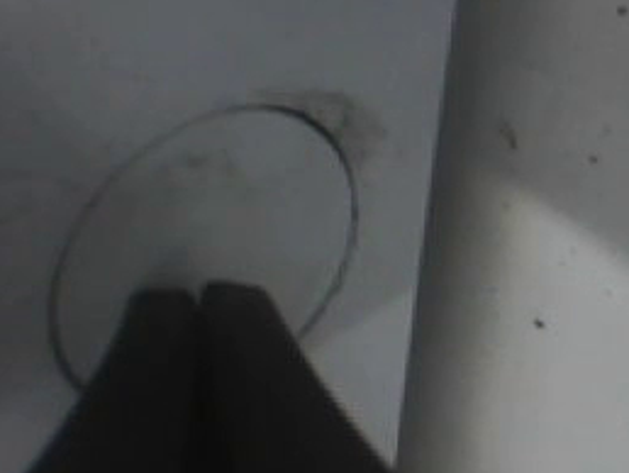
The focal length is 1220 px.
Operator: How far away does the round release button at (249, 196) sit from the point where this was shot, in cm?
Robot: 12.2 centimeters.
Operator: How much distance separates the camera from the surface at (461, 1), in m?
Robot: 0.154 meters.
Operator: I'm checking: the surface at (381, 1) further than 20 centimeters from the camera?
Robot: No.
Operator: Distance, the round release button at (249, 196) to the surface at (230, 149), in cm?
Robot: 0.7 centimeters.
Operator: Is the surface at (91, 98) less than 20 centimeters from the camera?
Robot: Yes.
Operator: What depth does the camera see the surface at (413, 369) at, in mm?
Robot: 186 millimeters.
